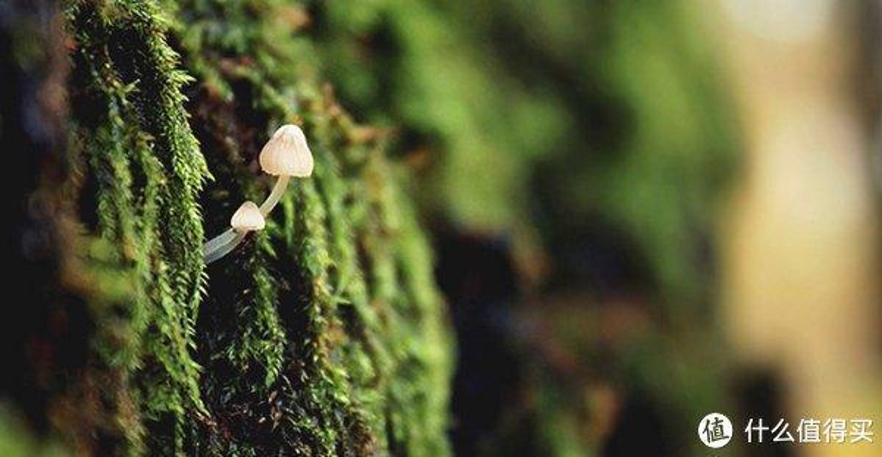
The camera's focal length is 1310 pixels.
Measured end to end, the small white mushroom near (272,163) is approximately 2.4 centimeters.
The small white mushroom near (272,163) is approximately 0.7 centimeters in width.
